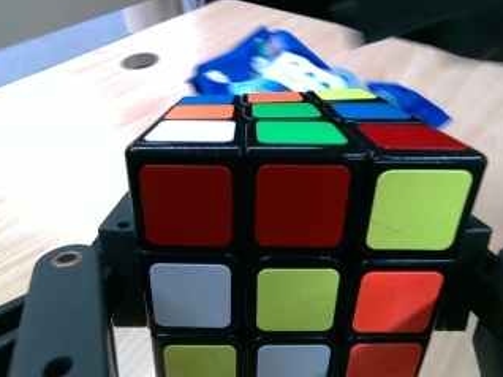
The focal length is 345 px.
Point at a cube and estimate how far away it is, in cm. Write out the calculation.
Position in the image: (301, 235)
Edge pixels: (136, 232), (465, 232)
Span in pixels = 465 - 136 = 329 px
Actual span: about 6.4 cm
Depth = focal length * actual span / span in pixels = 345 * 6.4 / 329 = 6.7 cm
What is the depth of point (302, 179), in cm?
6.2
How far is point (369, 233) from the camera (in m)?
0.066
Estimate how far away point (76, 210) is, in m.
0.266
